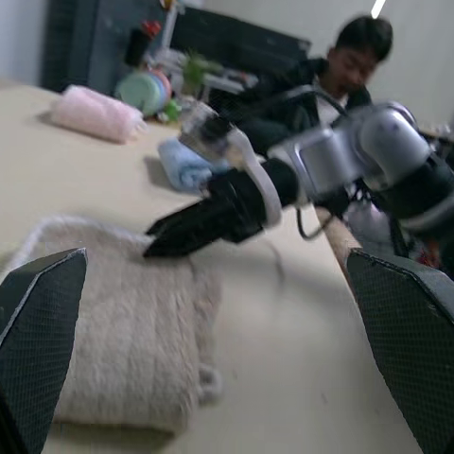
depth from camera for the towel at pixel 85,111
I need it in centimetres. Roughly is fine. Number only.
=> 59
Next: overall length of the towel at pixel 85,111. I need it in centimetres. Roughly is fine. Number only.
=> 15
